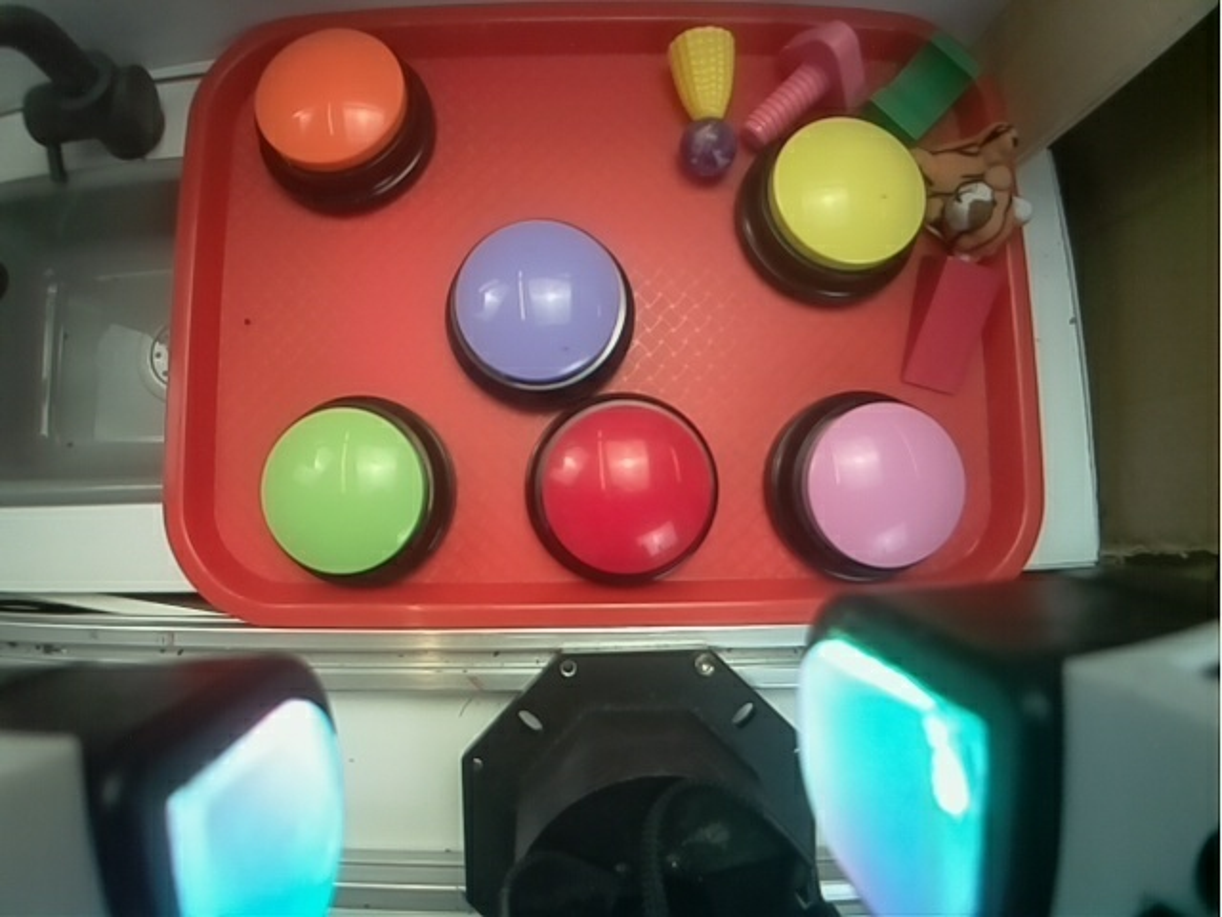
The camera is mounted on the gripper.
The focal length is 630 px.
<question>Any idea how wide the purple ball near (711,144) is?</question>
<answer>Approx. 2.5 cm</answer>
<question>Longest side of the pink toy near (957,291) — how long?</question>
<answer>Approx. 6.2 cm</answer>
